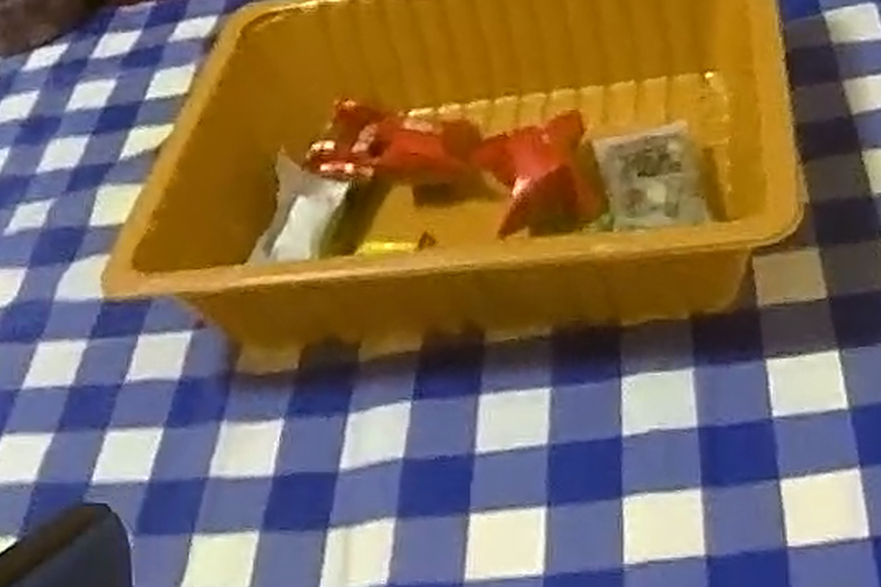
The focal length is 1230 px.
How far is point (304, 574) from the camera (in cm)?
42.4
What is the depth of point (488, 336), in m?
0.491
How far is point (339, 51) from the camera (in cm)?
61.3
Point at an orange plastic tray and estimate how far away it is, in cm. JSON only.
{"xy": [658, 32], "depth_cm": 58.0}
